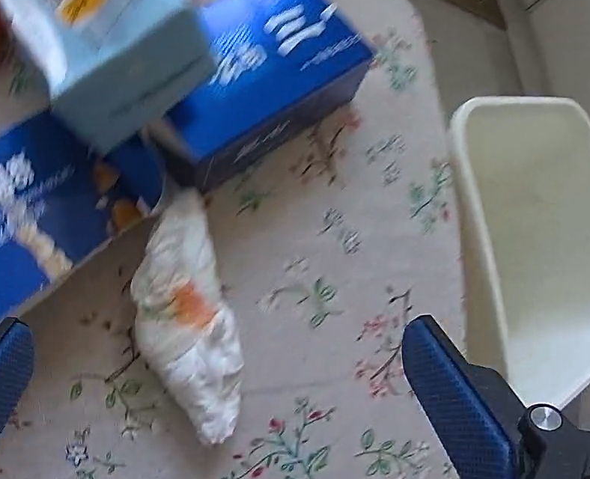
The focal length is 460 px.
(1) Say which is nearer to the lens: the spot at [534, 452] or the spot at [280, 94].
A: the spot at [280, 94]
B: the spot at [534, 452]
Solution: B
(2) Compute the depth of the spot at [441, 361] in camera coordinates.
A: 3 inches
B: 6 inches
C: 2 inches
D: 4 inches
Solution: D
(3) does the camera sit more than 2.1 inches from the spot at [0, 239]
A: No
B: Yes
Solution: B
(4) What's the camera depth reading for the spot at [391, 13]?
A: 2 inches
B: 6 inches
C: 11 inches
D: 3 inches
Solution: C
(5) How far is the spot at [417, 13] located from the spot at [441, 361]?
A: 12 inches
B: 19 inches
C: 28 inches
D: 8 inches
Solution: C
